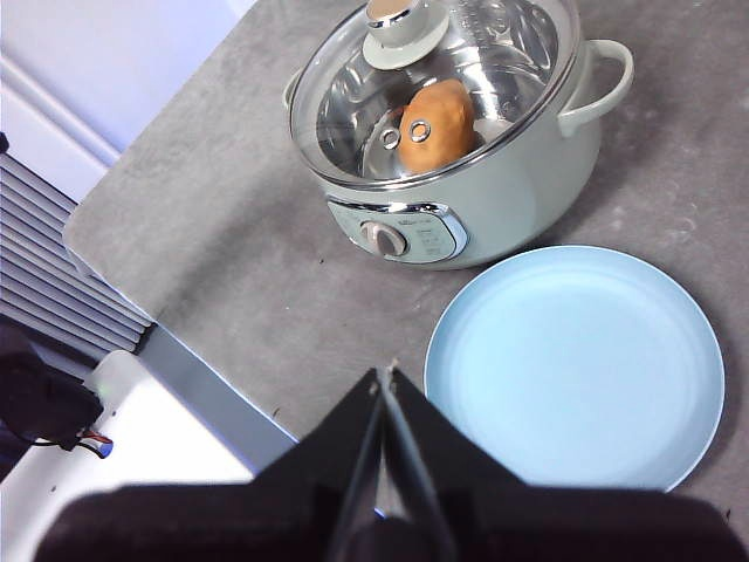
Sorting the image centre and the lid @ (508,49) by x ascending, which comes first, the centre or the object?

the centre

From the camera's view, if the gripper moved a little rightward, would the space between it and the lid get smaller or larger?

smaller

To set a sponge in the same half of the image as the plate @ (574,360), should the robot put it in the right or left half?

right

